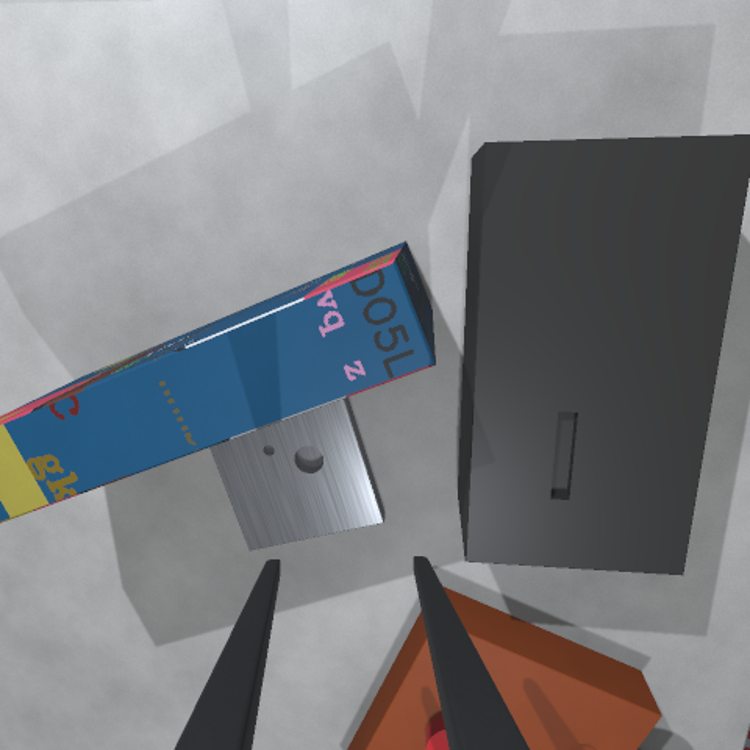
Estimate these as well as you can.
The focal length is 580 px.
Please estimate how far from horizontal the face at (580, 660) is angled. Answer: About 90 deg.
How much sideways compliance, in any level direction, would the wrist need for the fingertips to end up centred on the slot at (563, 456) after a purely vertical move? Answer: About 3 inches.
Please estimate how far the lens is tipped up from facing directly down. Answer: About 17 deg.
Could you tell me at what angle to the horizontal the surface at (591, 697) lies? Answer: About 1 deg.
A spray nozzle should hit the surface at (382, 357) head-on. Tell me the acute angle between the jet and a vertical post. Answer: About 0 deg.
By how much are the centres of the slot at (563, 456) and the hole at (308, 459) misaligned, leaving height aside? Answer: About 4 inches.
